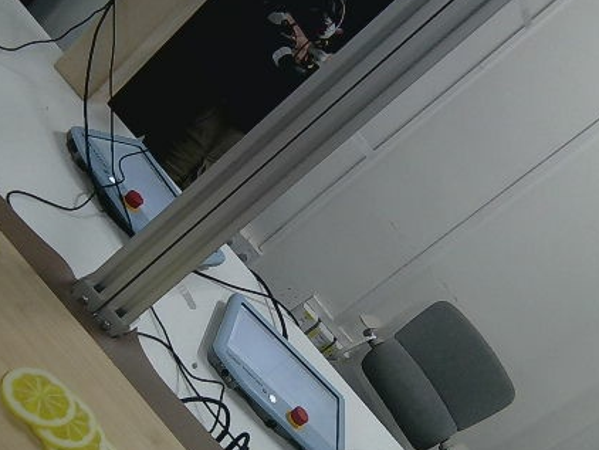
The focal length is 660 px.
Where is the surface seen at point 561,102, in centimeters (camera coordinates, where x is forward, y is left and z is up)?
(234.6, -91.8, 42.6)

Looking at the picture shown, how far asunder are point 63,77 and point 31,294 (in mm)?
796

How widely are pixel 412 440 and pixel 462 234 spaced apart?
785 millimetres

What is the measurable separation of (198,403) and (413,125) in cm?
176.8

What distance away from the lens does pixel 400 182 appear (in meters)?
2.50

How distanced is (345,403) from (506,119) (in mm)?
1528

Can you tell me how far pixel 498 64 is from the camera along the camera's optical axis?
2359 millimetres

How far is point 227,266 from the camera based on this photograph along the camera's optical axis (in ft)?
4.21

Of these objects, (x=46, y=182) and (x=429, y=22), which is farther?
(x=46, y=182)

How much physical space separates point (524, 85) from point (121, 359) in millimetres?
2077

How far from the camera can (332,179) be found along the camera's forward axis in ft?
8.32

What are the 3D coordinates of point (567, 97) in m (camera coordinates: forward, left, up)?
(2.340, -0.935, 0.445)

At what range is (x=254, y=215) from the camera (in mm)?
601

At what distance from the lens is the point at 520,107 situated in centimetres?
237.3

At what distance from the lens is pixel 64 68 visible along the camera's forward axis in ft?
4.12

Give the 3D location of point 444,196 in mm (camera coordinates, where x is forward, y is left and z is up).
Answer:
(2482, -545, 105)

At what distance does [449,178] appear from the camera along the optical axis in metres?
2.46

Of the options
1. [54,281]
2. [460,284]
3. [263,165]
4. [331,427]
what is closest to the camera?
[263,165]

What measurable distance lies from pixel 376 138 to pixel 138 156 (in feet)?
4.64

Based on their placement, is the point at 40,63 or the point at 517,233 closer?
the point at 40,63

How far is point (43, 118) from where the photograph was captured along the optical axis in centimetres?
108.7

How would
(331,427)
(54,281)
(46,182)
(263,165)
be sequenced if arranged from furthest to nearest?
(331,427) > (46,182) > (54,281) > (263,165)

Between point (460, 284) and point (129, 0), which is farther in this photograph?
point (460, 284)
